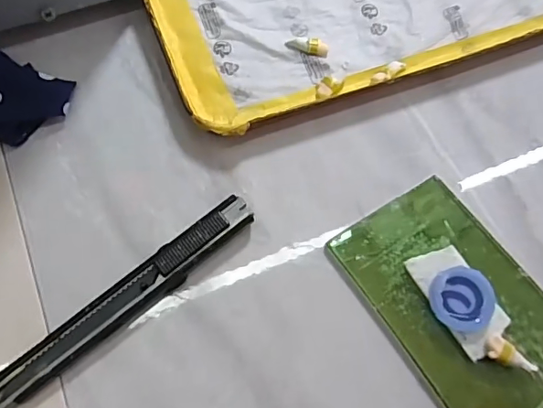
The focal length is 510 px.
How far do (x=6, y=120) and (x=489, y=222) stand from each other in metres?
0.233

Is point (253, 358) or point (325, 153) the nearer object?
point (253, 358)

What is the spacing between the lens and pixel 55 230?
0.757 ft

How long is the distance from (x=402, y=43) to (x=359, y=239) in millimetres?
110

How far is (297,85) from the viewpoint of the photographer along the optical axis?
0.844 ft

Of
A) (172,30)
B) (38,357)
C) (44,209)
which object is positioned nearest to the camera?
(38,357)

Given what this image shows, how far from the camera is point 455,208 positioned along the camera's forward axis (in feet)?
0.796

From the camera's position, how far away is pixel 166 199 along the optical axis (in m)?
0.238

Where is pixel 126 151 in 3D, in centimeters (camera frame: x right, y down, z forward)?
(-6.9, -2.6, 24.3)

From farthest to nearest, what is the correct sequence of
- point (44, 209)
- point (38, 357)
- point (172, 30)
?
point (172, 30)
point (44, 209)
point (38, 357)

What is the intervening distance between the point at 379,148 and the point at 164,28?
0.127 meters

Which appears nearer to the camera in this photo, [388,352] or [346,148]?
[388,352]

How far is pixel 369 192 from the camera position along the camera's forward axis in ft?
0.808

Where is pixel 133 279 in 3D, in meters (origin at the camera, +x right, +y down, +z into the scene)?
(-0.059, 0.031, 0.221)

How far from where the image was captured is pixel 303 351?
22.5 cm

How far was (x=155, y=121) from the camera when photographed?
249 millimetres

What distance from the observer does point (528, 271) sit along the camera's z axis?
0.777 ft

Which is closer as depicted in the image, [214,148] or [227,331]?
[227,331]

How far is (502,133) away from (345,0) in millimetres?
109

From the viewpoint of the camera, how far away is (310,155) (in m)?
0.250

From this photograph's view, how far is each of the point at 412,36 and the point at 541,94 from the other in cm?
7.4

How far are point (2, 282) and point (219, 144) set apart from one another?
0.367ft

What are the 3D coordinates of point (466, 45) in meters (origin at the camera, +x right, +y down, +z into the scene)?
(0.105, -0.086, 0.269)
